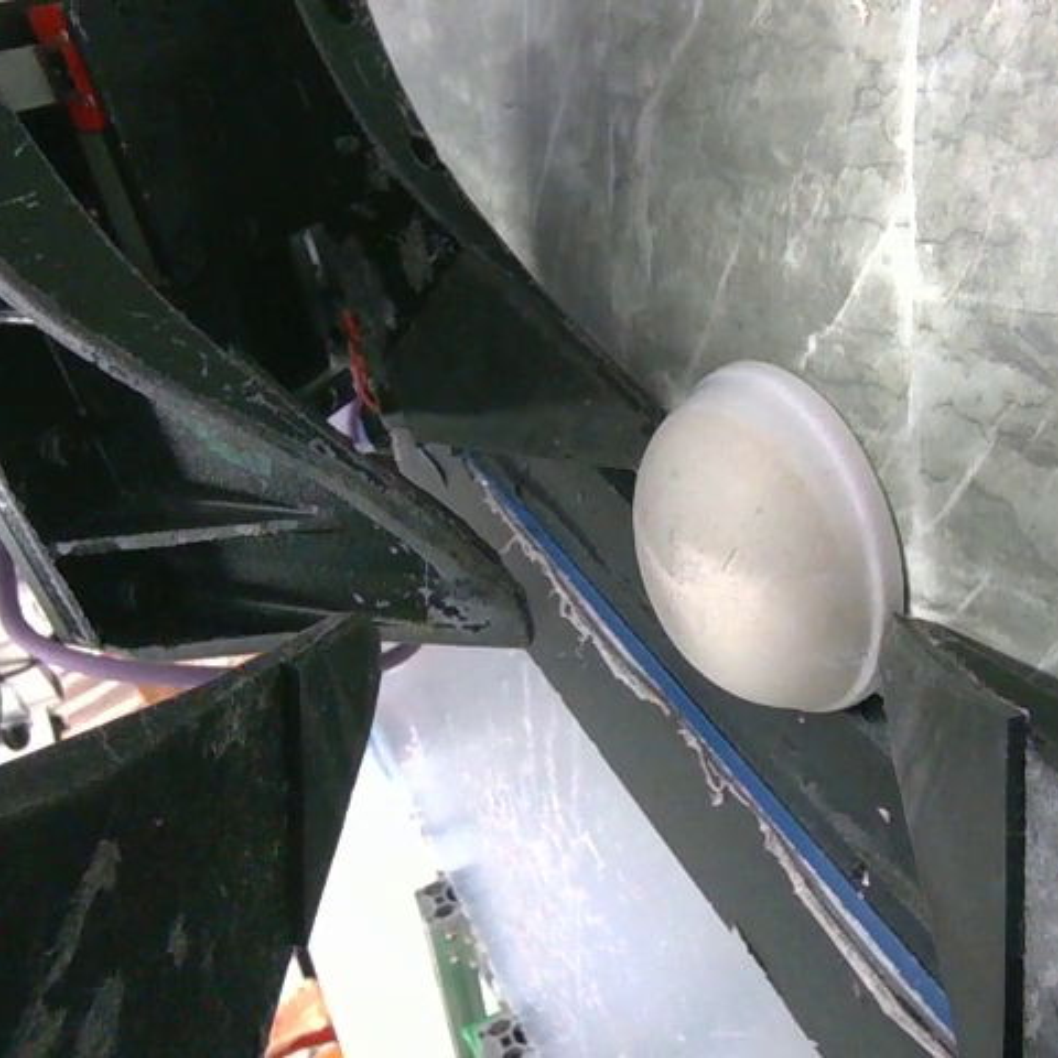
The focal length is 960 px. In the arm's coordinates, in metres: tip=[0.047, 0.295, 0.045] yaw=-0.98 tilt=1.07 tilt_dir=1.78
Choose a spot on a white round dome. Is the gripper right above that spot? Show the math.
White round dome: at (770, 560)
Where the gripper would land: (740, 605)
Offset right in the picture ≈ 0.003 m
Offset up in the picture ≈ 0.010 m
Picture right, in the arm's axes = (cos(yaw), sin(yaw)) = (cos(-0.98), sin(-0.98)) = (0.557, -0.830)
Picture up, in the arm's axes = (-sin(yaw), cos(yaw)) = (0.830, 0.557)
Move = offset right × picture right + offset up × picture up = 0.003 × (0.557, -0.830) + 0.010 × (0.830, 0.557) = (0.010, 0.003) m
Goal = tip + move = (0.047, 0.295) + (0.010, 0.003) = (0.057, 0.298) m
Distance to move = √(0.010² + 0.003²) = 0.010 m
Lined up (within 0.02 m)? 0.010 < 0.02, so yes
